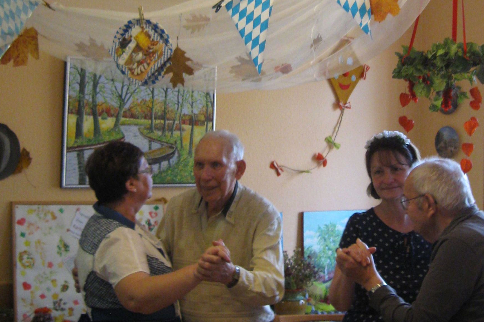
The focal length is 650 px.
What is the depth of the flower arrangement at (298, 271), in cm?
350.0
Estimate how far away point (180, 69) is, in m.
2.316
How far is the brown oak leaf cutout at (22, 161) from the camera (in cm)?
306.6
